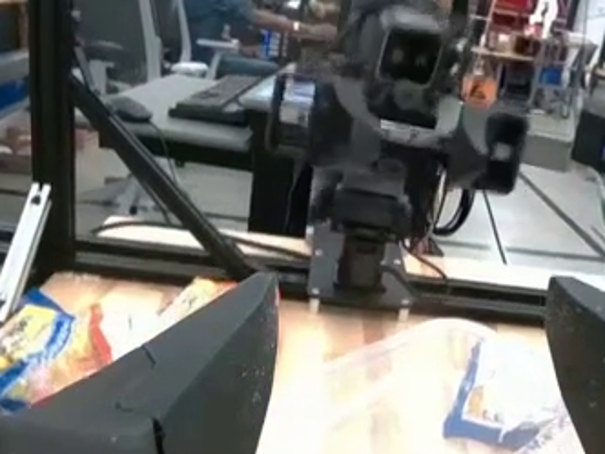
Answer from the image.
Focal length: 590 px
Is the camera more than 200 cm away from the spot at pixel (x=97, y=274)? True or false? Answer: false
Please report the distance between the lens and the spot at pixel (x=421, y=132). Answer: about 41.3 cm
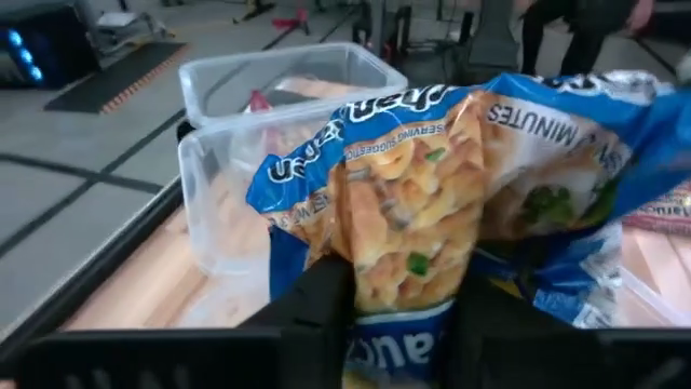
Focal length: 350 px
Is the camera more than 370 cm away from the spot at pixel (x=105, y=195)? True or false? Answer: false
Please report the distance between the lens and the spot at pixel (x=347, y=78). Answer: about 54.5 cm
